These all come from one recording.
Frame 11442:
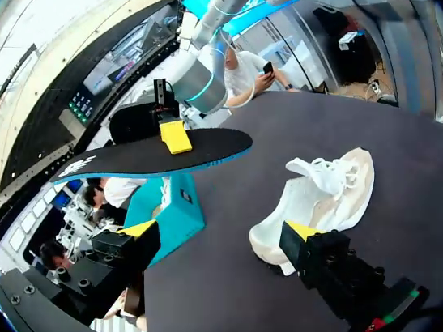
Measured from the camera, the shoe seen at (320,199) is 22.5 cm away.
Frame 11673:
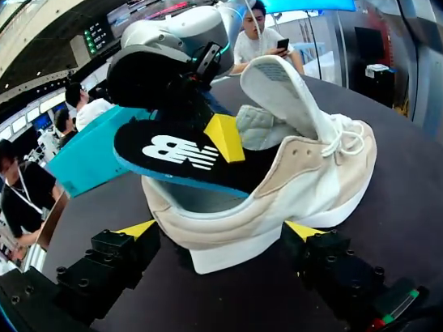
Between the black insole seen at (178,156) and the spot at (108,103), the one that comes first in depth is the black insole seen at (178,156).
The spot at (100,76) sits 518.2 cm from the camera.
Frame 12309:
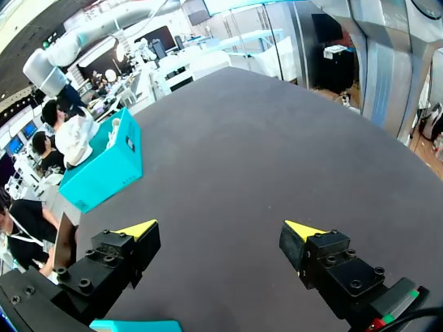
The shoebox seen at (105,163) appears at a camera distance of 40.5 cm.
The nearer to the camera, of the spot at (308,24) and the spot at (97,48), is the spot at (308,24).
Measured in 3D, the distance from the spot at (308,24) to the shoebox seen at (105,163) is 209.0 cm.
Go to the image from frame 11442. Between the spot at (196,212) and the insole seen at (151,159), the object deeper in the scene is the spot at (196,212).
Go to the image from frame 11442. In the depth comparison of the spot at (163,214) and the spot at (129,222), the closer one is the spot at (163,214).
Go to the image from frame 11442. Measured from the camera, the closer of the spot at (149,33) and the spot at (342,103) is the spot at (342,103).
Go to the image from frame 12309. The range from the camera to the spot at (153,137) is 63.9 cm.
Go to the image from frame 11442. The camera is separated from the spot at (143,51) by 474.1 cm.
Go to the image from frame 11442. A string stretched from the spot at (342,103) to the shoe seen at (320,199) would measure 41.8 cm.
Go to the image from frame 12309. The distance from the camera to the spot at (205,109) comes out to 65.0 cm.
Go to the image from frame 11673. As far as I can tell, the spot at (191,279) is 15.7 cm from the camera.
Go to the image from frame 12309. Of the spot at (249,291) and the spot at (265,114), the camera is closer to the spot at (249,291).
